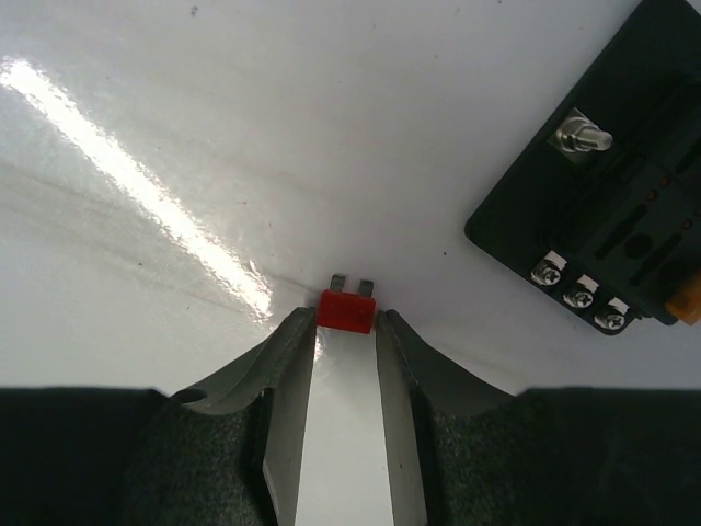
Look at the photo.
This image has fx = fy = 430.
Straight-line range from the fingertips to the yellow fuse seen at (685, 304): 11 centimetres.
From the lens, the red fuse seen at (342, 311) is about 14 centimetres away.
